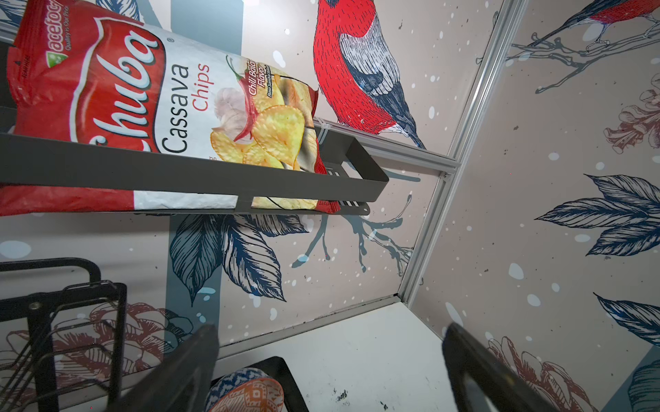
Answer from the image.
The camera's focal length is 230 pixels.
**Question:** What's the depth to point [259, 138]? Answer in a sentence.
**Answer:** Relative to the camera, point [259, 138] sits at a depth of 0.255 m.

**Question:** What's the depth to point [452, 365]? Answer in a sentence.
**Answer:** Relative to the camera, point [452, 365] sits at a depth of 0.088 m.

**Question:** What's the depth to point [265, 232]? Answer in a sentence.
**Answer:** Relative to the camera, point [265, 232] sits at a depth of 0.453 m.

**Question:** What's the depth to point [359, 158]? Answer in a sentence.
**Answer:** Relative to the camera, point [359, 158] sits at a depth of 0.393 m.

**Question:** What's the depth to point [87, 152]? Answer in a sentence.
**Answer:** Relative to the camera, point [87, 152] sits at a depth of 0.155 m.

**Question:** What's the depth to point [254, 52]? Answer in a sentence.
**Answer:** Relative to the camera, point [254, 52] sits at a depth of 0.342 m.

**Question:** Tell me the distance from the camera to point [578, 347]. Tell me briefly.
**Answer:** Point [578, 347] appears at a camera distance of 0.457 m.

**Question:** I'm wondering how far point [254, 52] is from point [578, 347]. Tell me briefly.
**Answer:** Point [578, 347] and point [254, 52] are 0.778 m apart.

